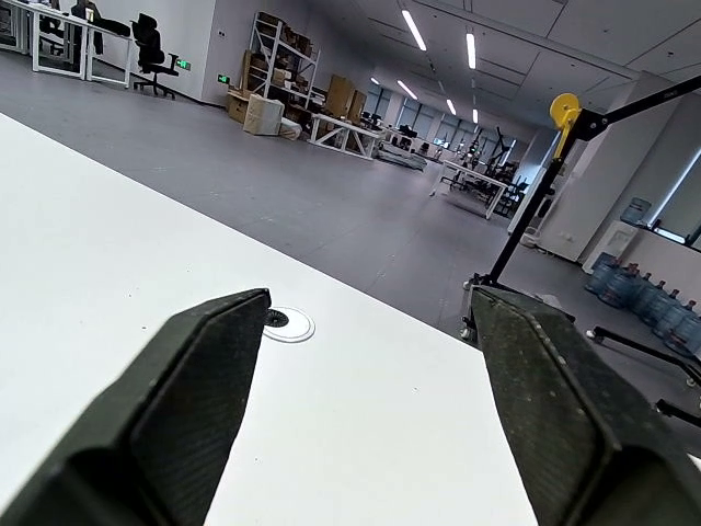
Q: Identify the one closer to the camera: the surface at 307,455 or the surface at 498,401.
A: surface at 498,401
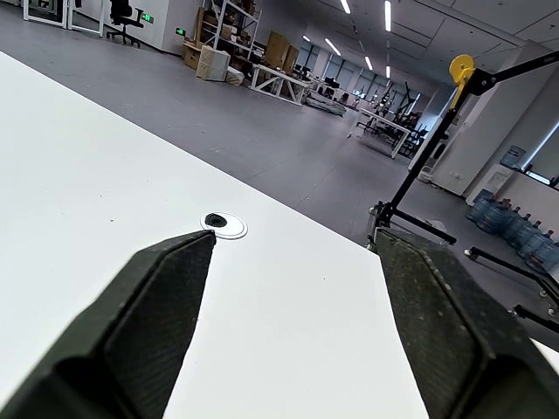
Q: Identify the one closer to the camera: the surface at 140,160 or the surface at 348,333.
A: surface at 348,333
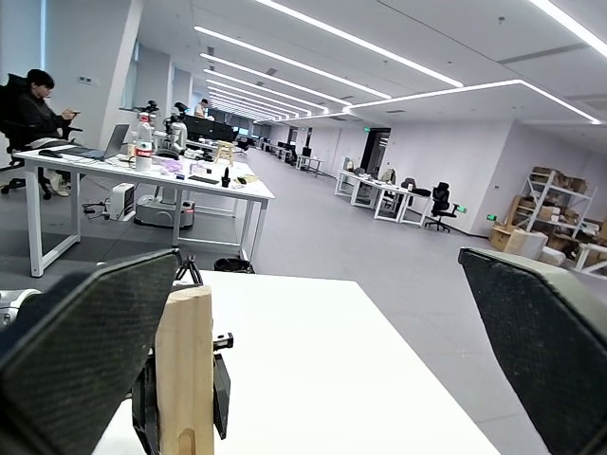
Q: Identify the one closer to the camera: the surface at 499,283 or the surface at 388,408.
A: surface at 499,283
